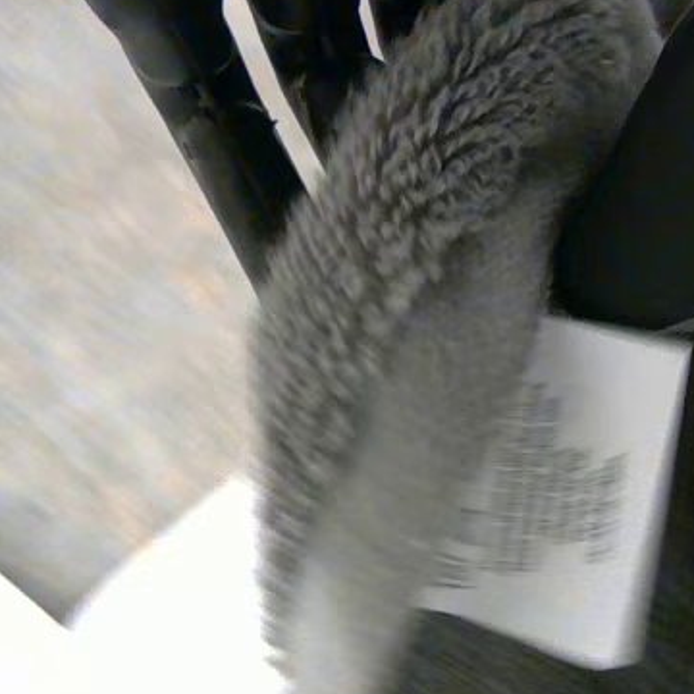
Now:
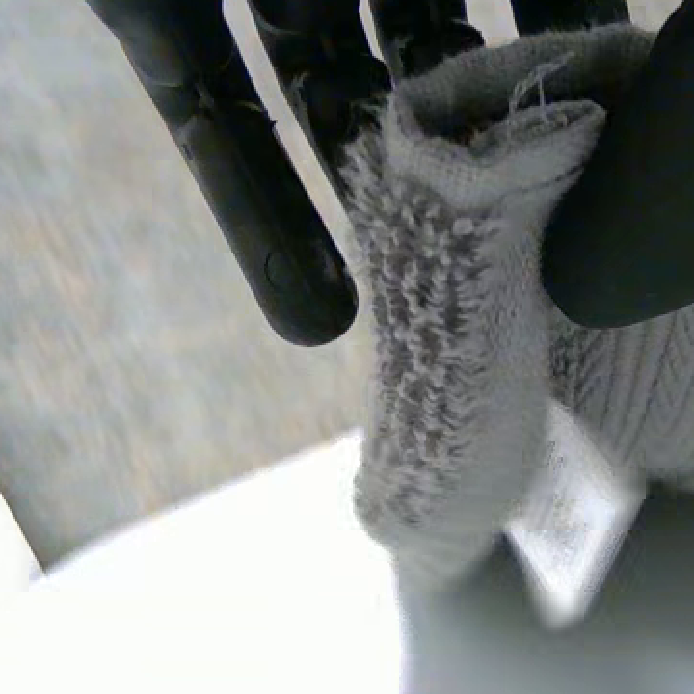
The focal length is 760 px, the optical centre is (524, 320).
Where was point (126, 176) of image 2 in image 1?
[15, 256]
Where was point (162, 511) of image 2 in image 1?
[154, 542]
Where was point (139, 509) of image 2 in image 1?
[132, 547]
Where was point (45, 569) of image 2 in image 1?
[60, 622]
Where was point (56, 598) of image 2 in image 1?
[86, 645]
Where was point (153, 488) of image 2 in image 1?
[138, 525]
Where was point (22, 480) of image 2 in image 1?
[15, 555]
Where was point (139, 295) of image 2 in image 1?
[66, 361]
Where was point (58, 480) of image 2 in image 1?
[49, 545]
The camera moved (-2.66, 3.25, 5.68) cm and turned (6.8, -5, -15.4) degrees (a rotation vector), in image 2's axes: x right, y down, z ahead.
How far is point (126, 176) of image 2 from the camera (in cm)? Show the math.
In image 1: (15, 256)
Lens distortion: small
Without the rotation = (15, 256) rotated by (-6.8, 5, 15.4) degrees = (132, 230)
Parallax in y = 230 - 176 = 54 px
Pixels from centre = 230 - 320 = -90 px
Depth = (focal length * move down - pixels from centre * move ahead) / parallax = (760 * 3.25 - (-90) * 5.68) / 54 = (2470 - (-511.2)) / 54 = 2981.2 / 54 = 55.2 cm
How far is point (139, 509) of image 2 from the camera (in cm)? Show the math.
In image 1: (132, 547)
Lens distortion: small
Without the rotation = (132, 547) rotated by (-6.8, 5, 15.4) degrees = (143, 531)
Parallax in y = 531 - 509 = 22 px
Pixels from centre = 531 - 320 = 211 px
Depth = (focal length * move down - pixels from centre * move ahead) / parallax = (760 * 3.25 - 211 * 5.68) / 22 = (2470 - 1198.48) / 22 = 1271.52 / 22 = 57.8 cm
